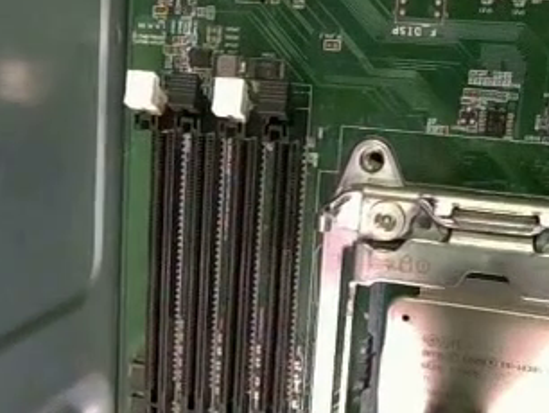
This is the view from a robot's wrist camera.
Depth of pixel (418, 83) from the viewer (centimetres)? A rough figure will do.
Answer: 15 centimetres
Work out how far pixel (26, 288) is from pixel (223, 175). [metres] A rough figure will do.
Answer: 0.05 metres
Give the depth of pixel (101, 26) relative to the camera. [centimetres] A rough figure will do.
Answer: 17 centimetres
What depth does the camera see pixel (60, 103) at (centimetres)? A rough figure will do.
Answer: 15 centimetres
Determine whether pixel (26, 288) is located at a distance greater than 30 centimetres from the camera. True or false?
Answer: false
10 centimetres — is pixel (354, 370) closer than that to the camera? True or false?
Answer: false
